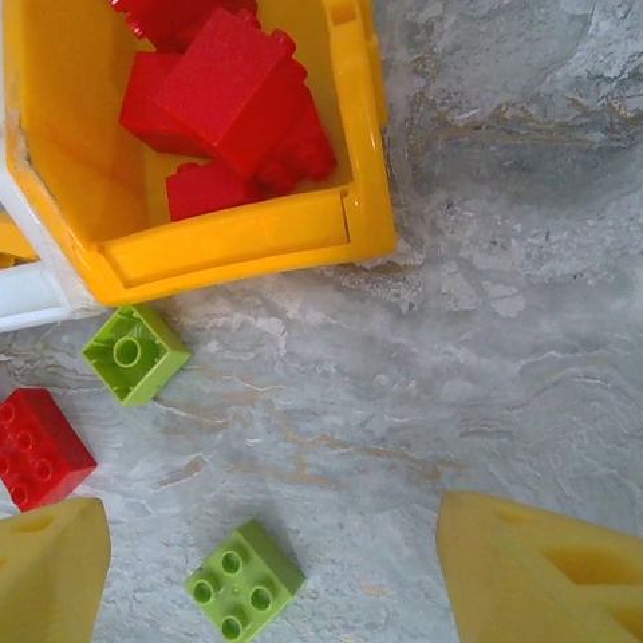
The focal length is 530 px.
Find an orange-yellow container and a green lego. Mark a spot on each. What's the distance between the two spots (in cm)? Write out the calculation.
Orange-yellow container: at (91, 181), depth ≈ 20.3 cm
Green lego: at (243, 586), depth ≈ 19.2 cm
Offset in the image plane ≈ 16.3 cm
Depth offset = 20.3 − 19.2 = 1.1 cm
Total distance = √(offset in the image plane² + depth offset²) = √(16.3² + 1.1²) = 16.3 cm
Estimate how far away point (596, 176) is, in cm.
19.0
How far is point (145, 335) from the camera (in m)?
0.223
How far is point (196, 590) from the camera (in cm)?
19.7
